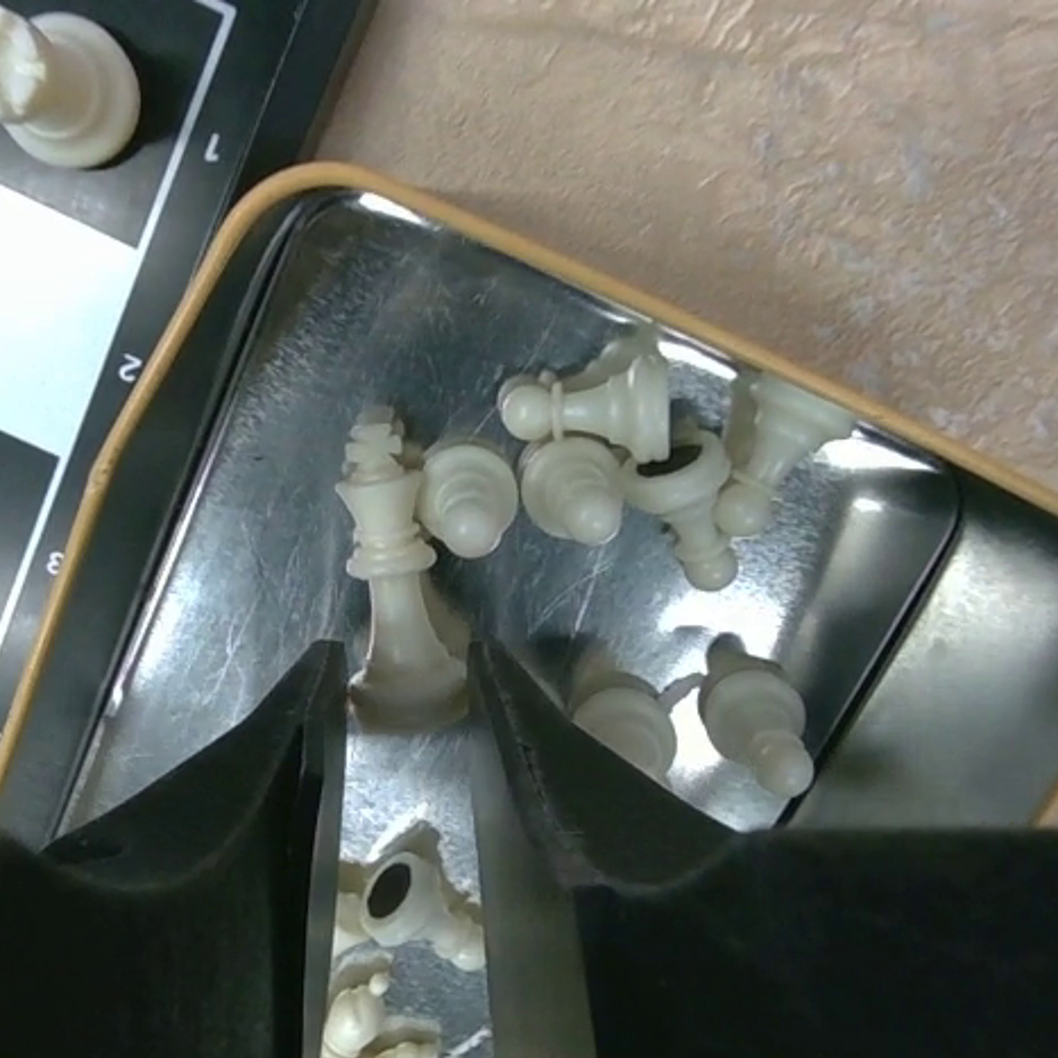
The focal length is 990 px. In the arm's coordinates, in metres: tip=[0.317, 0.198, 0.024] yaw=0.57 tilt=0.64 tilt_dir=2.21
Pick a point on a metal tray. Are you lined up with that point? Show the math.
Metal tray: at (954, 610)
Going straight down, the gripper lands at: (406, 660)
Offset right in the image ≈ 0.085 m
Offset up in the image ≈ 0.006 m
Image right, in the arm's axes = (cos(yaw), sin(yaw)) = (cos(0.57), sin(0.57)) = (0.842, 0.540)
Image up, in the arm's axes = (-sin(yaw), cos(yaw)) = (-0.540, 0.842)
Move = offset right × image right + offset up × image up = 0.085 × (0.842, 0.540) + 0.006 × (-0.540, 0.842) = (0.068, 0.051) m
Goal = tip + move = (0.317, 0.198) + (0.068, 0.051) = (0.385, 0.249) m
Length of the move = √(0.068² + 0.051²) = 0.085 m
Lined up (within 0.02 m)? 0.085 ≥ 0.02, so no
